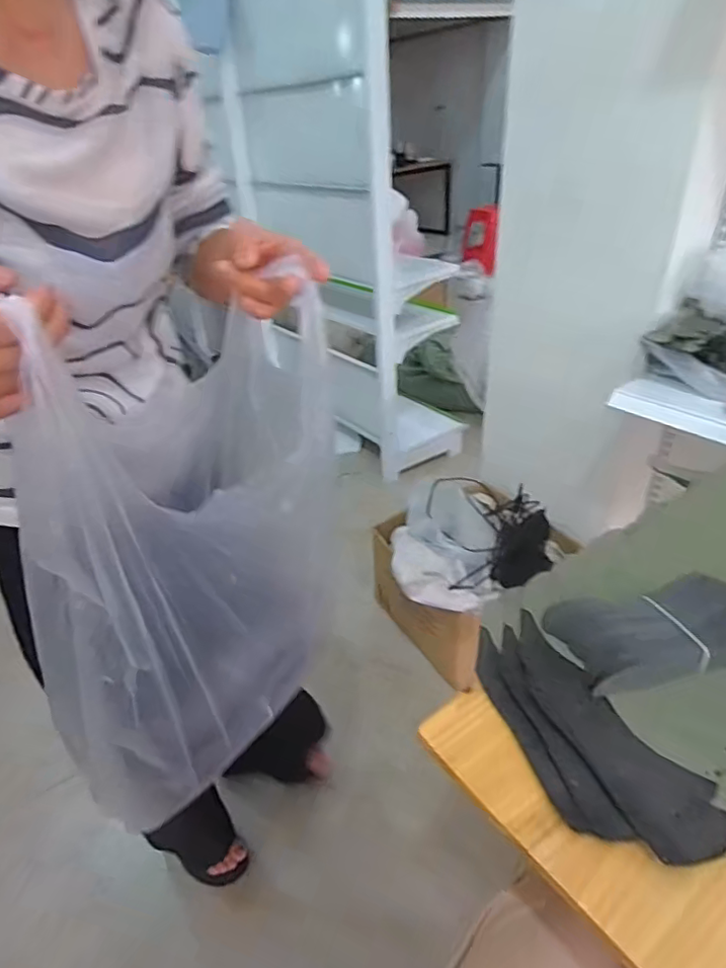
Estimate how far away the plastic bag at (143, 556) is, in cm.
52.3
